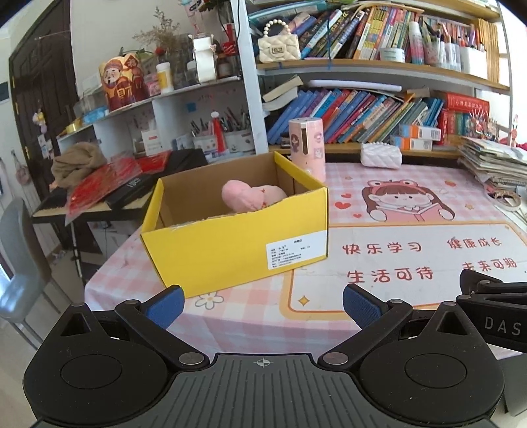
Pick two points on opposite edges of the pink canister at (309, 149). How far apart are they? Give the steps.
Actual size ≈ 8.0 cm
Edge pixels: (291, 151), (324, 149)
Apparent size = √((324 − 291)² + (151 − 149)²) = 33 px
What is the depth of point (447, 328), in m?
0.07
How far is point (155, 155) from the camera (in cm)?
85.9
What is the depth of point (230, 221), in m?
0.29
